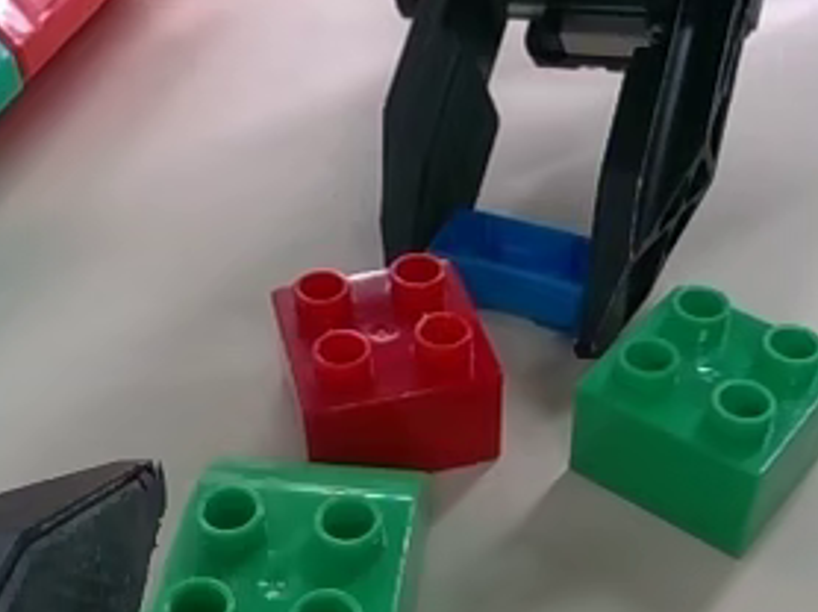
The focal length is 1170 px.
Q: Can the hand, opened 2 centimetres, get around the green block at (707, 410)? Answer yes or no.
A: no
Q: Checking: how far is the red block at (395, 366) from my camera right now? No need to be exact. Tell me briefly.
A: Close to 19 centimetres.
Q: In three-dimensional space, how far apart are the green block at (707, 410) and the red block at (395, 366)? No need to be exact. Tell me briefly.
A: Close to 5 centimetres.
